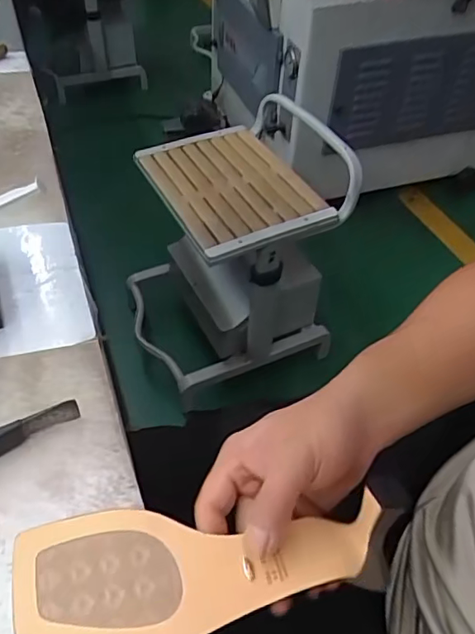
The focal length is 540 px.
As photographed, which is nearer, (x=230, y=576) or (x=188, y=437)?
(x=230, y=576)

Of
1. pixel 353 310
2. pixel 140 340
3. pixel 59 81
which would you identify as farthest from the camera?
pixel 59 81

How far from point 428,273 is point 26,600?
184.1 centimetres

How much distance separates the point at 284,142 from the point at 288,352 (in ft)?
2.143

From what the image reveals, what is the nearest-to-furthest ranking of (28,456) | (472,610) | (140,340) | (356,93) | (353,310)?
(472,610) < (28,456) < (140,340) < (356,93) < (353,310)

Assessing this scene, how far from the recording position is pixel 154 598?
1.084 ft

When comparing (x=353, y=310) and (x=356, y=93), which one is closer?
(x=356, y=93)

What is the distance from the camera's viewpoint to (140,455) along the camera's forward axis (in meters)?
0.663

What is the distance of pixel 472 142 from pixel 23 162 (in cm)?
155.7

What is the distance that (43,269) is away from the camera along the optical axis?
511 millimetres

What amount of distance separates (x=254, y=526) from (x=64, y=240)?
347mm

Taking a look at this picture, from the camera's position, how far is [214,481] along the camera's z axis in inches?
14.61

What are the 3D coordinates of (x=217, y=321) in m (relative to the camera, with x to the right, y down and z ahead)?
(-0.044, 0.010, 1.174)

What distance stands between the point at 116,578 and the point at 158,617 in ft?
0.111

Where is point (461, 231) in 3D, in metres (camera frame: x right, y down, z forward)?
(0.792, -0.308, 1.948)

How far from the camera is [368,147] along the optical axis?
5.191ft

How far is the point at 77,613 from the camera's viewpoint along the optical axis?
0.321m

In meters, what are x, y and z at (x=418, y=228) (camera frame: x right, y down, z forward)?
(0.626, -0.310, 1.895)

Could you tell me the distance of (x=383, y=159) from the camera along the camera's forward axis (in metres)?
1.654

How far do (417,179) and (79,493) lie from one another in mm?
1717

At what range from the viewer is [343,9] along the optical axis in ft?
4.304

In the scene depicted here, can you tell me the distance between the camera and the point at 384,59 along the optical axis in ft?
4.544

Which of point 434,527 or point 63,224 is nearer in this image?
point 434,527
